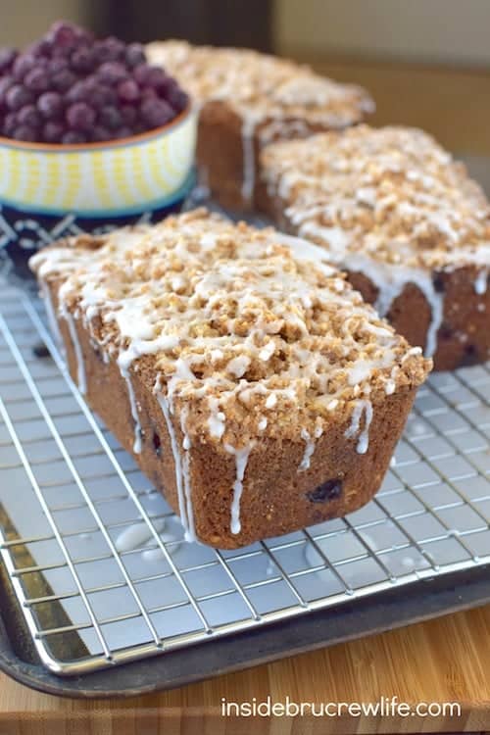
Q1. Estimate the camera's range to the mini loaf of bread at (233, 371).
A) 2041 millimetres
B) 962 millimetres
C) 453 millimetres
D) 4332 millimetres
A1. C) 453 millimetres

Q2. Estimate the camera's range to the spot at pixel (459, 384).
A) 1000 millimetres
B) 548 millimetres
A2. B) 548 millimetres

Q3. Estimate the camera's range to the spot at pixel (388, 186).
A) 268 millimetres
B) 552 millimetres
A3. B) 552 millimetres

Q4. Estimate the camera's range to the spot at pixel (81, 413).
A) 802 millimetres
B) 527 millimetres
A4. B) 527 millimetres

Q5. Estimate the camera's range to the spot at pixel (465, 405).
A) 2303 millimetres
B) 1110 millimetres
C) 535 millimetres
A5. C) 535 millimetres

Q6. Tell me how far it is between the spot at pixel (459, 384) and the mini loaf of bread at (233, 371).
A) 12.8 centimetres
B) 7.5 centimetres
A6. A) 12.8 centimetres

